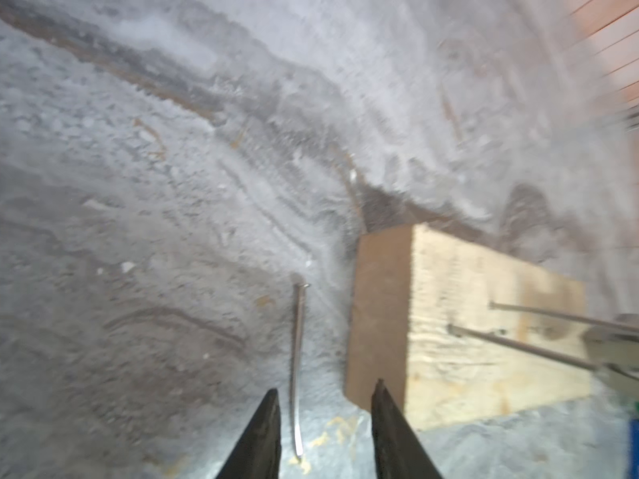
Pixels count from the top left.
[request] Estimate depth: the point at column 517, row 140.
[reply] Roughly 25.7 cm.
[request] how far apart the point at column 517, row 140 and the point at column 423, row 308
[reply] Roughly 23.9 cm.
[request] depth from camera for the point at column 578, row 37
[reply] Roughly 39.6 cm.
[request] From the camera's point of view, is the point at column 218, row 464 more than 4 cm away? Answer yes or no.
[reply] Yes.
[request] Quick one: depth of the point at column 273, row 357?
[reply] Roughly 11.6 cm.
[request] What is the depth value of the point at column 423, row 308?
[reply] Roughly 11.0 cm.
